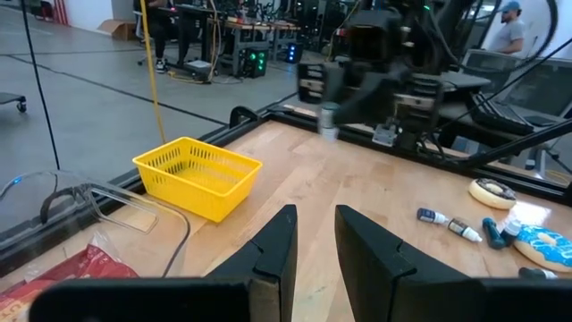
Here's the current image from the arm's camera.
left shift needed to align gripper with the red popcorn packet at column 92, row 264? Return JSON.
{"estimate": true}
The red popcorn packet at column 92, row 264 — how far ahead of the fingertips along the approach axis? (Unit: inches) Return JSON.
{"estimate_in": 4.7}
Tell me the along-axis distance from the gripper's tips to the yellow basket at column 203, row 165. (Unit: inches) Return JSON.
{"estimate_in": 14.1}
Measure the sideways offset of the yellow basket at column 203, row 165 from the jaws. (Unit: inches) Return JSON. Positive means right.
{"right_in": -6.1}
